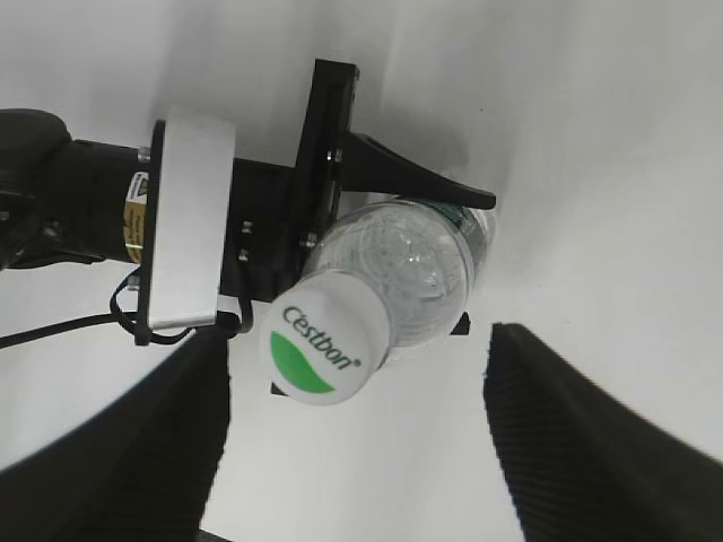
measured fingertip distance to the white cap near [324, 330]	2.8 centimetres
